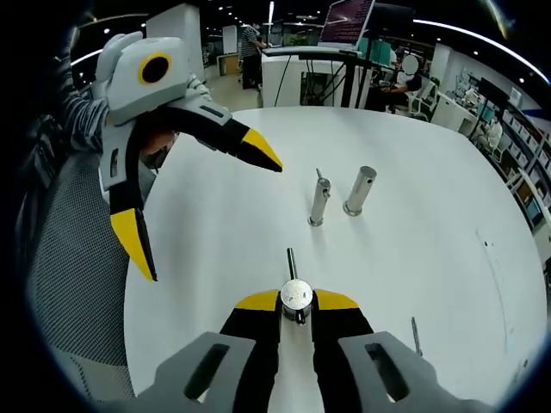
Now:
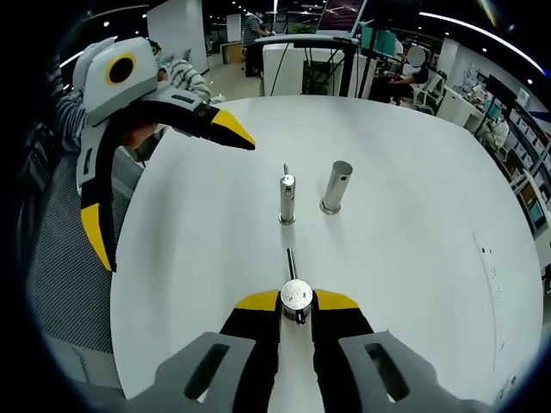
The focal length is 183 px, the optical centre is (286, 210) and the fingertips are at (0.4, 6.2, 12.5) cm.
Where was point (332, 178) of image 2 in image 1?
[357, 181]
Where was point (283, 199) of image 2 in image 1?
[317, 200]
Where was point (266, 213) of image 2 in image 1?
[287, 216]
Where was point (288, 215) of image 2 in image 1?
[318, 217]
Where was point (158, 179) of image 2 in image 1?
[173, 187]
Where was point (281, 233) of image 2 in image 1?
[311, 234]
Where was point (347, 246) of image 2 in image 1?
[371, 244]
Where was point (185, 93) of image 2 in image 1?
[213, 105]
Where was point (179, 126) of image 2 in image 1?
[205, 139]
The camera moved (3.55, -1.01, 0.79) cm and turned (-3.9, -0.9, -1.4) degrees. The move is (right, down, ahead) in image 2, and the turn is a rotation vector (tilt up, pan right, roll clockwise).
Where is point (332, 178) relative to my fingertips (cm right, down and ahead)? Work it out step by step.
Match in image 1: (357, 181)
Lens distortion: too large to triangulate
Depth ≈ 17.3 cm
Right of the camera = (x − centre x) × depth / focal length = (332 − 286) × 17.3 / 183 = 4.3 cm
Down from the camera = (y − centre y) × depth / focal length = (178 − 210) × 17.3 / 183 = -3.0 cm
Offset = (right, down, depth) − fingertips = (4.3, -3.0, 17.3) − (0.4, 6.2, 12.5) = (3.9, -9.2, 4.8) cm
Is that point where the fingertips would close? no
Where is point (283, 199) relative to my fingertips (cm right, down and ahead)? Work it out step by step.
Match in image 1: (317, 200)
Lens distortion: small
With the camera's turn undone = (317, 200) rotated by (3.9, 0.9, 1.4) degrees = (321, 188)
Parallax in x = 321 − 283 = 38 px
Pixels from centre = 321 − 286 = 35 px
Depth = (focal length × move right − pixels from centre × move ahead) / parallax = (183 × 3.55 − 35 × 0.79) / 38 = (649.65 − 27.65) / 38 = 622 / 38 = 16.4 cm
Right of the camera = (x − centre x) × depth / focal length = (283 − 286) × 16.4 / 183 = -0.3 cm
Down from the camera = (y − centre y) × depth / focal length = (199 − 210) × 16.4 / 183 = -1.0 cm
Offset = (right, down, depth) − fingertips = (-0.3, -1.0, 16.4) − (0.4, 6.2, 12.5) = (-0.7, -7.2, 3.9) cm
Is that point where the fingertips would close? no
